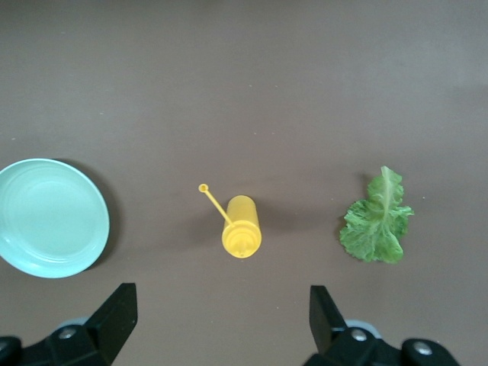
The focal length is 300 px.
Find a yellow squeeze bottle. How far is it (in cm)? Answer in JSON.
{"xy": [241, 234], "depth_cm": 34.4}
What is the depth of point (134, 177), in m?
0.48
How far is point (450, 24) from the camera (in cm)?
44.5
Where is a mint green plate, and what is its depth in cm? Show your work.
Position in the image: (55, 224)
Opposite edges: (54, 160), (54, 277)
Size in the image = 277 - 160 = 117 px
True size ~ 19.7 cm
Distance from the camera = focal length * true size / size in the image = 300 * 19.7 / 117 = 50.5 cm
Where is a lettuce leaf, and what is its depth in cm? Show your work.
Position in the image: (377, 220)
Opposite edges: (350, 206), (407, 223)
Size in the image = sqrt((407 - 350)**2 + (223 - 206)**2) = 59 px
True size ~ 10.3 cm
Distance from the camera = focal length * true size / size in the image = 300 * 10.3 / 59 = 52.4 cm
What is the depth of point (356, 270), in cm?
51.6
